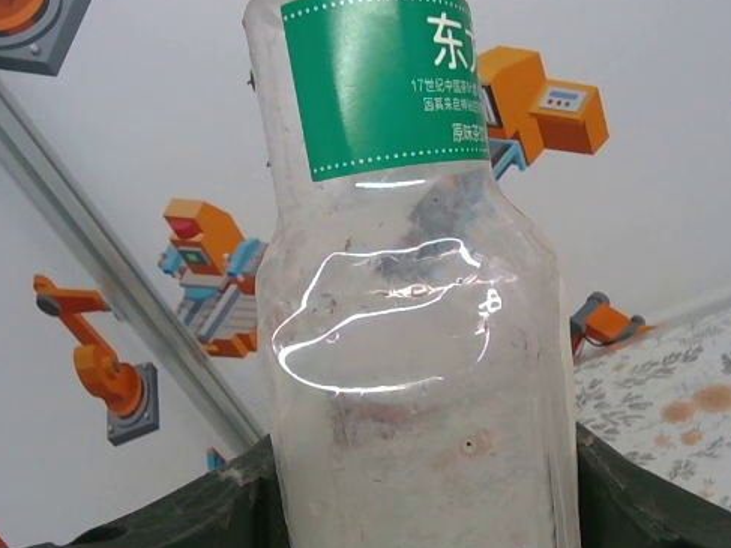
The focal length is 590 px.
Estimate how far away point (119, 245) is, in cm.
62.0
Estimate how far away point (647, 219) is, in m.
0.675
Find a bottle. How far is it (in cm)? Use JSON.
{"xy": [416, 349], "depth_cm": 9.1}
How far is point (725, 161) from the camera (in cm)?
64.5
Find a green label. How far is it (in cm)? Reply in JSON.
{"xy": [383, 57], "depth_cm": 9.0}
